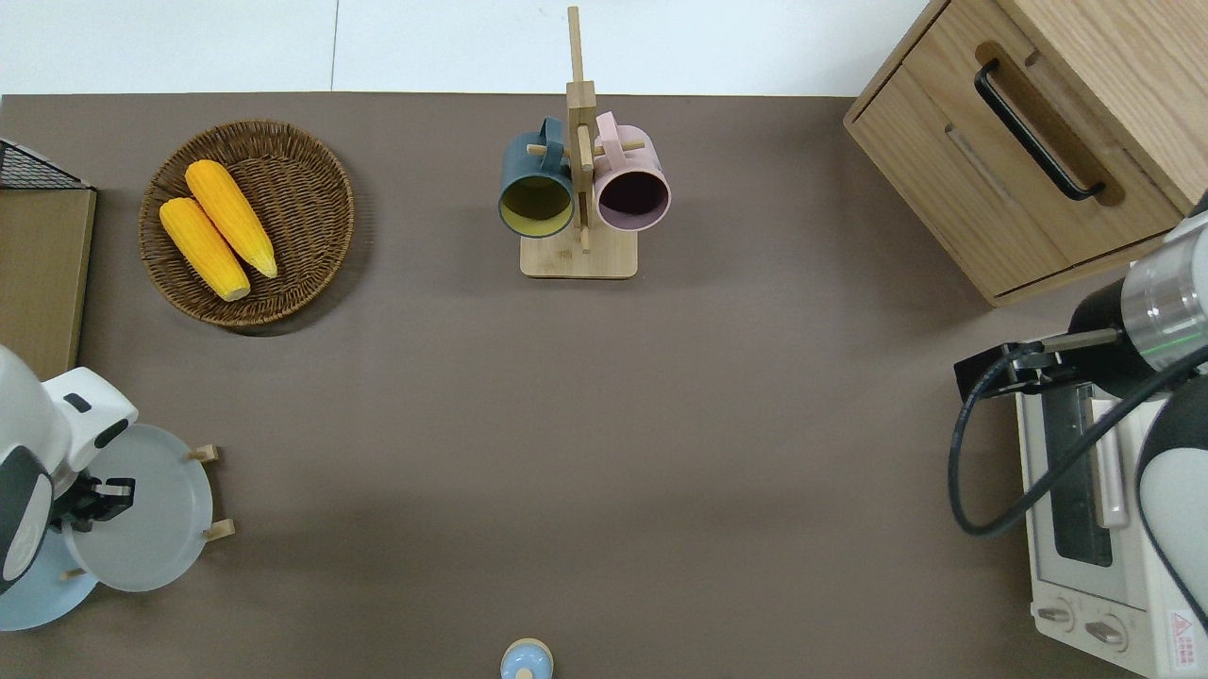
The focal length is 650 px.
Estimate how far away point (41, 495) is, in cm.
44.6
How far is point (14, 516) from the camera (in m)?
0.418
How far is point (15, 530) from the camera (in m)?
0.416
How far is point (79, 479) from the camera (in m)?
0.575
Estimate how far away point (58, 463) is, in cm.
50.9
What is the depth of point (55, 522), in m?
0.653
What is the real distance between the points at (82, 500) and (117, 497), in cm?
2.9
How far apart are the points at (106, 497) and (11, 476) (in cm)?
22.7
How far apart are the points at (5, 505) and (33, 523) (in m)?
0.035
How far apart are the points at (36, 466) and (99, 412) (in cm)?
12.2
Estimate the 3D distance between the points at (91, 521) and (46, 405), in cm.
27.0
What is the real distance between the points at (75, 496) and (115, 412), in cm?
8.9
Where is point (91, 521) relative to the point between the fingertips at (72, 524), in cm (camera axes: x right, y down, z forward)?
3.0, -0.7, -1.3
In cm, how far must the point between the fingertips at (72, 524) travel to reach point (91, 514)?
5.9
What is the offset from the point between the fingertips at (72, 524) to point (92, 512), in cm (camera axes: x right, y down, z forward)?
4.6, -2.1, -3.3
